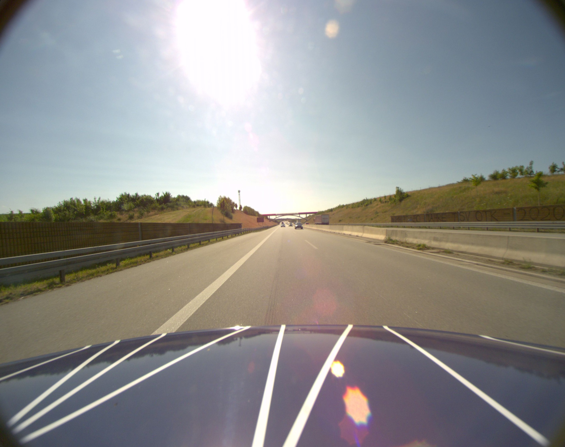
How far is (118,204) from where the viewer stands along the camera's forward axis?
5675 cm

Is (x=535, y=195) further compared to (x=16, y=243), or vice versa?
(x=535, y=195)

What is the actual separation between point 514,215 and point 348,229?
1554 cm

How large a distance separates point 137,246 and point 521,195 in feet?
135

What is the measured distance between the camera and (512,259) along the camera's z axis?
620 cm

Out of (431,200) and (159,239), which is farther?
(431,200)

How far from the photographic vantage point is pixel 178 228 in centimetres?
1551

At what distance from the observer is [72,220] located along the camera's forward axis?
118ft

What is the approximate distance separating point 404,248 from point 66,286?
13838 mm

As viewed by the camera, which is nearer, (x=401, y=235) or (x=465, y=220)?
(x=401, y=235)

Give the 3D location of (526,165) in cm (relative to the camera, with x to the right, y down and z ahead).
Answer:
(4507, -1102, 3676)

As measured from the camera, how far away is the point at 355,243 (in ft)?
46.2

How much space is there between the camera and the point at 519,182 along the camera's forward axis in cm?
3321

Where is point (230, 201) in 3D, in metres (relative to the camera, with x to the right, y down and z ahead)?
(-19.41, -8.82, 72.67)

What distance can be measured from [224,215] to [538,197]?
5178cm

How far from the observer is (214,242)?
18783 millimetres

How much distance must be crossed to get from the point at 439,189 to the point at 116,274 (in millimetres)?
59489

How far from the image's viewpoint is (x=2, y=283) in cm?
455

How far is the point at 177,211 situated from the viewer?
5754 centimetres

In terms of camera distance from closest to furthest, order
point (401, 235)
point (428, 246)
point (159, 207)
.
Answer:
point (428, 246), point (401, 235), point (159, 207)

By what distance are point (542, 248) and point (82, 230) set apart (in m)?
15.7

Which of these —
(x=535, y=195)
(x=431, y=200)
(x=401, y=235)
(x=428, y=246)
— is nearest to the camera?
(x=428, y=246)

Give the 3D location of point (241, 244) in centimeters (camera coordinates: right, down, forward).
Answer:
(-344, 154, 1606)
